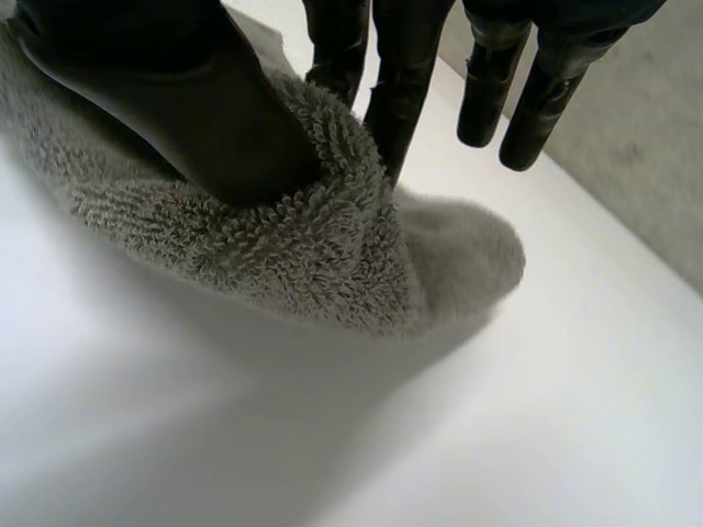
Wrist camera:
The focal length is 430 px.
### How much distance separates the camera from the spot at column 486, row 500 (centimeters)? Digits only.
24.9

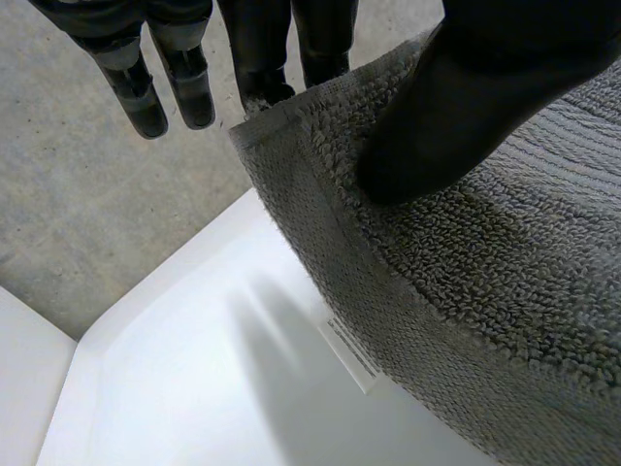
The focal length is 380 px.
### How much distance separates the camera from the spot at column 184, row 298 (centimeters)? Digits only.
37.4

